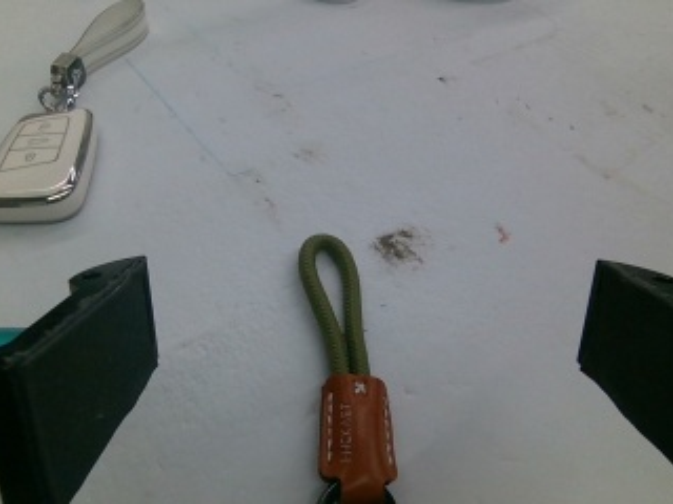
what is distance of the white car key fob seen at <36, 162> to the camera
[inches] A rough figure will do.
The white car key fob seen at <36, 162> sits about 8 inches away.

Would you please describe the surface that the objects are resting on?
The objects are resting on a whitish surface with some dark smudges and marks.

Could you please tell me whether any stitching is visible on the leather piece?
Yes, there is white stitching.

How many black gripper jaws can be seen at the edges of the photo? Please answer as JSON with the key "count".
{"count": 2}

